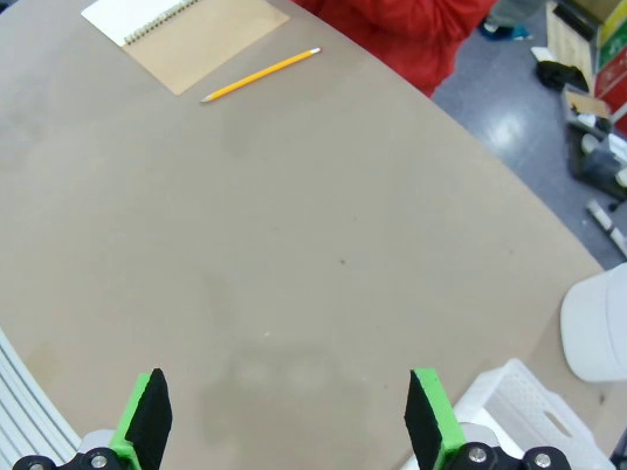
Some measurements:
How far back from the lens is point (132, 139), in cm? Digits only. 48.6
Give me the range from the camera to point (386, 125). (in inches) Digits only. 20.7
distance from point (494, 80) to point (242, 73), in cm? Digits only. 161.1
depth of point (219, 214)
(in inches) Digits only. 18.3
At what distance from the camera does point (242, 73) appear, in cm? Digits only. 53.1
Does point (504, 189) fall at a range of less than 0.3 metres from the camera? no
